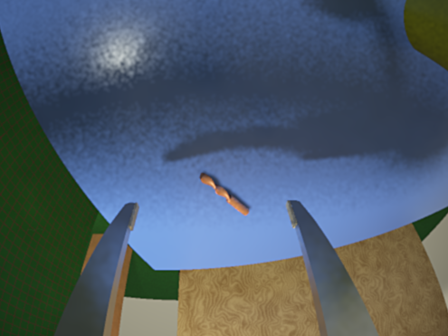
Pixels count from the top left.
Q1. how far away is the surface at (173, 185) from the camera in this shot
A) 4 cm
B) 2 cm
C) 8 cm
D) 18 cm
A1. D)

Q2. Work out whether the surface at (358, 262) or the surface at (145, 210) is the more distant one.
A) the surface at (145, 210)
B) the surface at (358, 262)
A2. B)

Q3. I want to know how far the surface at (188, 283) is from the camera.
A) 45 cm
B) 27 cm
A3. A)

Q4. Between the surface at (402, 54) and the surface at (170, 232), which is further from where the shot was taken?
A) the surface at (170, 232)
B) the surface at (402, 54)
A4. A)

Q5. What distance separates the surface at (291, 135) from the camera?
A) 8 cm
B) 15 cm
C) 29 cm
D) 4 cm
A5. B)

Q6. Give the 3D distance separating the surface at (173, 185) and the surface at (145, 210).
A) 5 cm
B) 4 cm
A6. A)

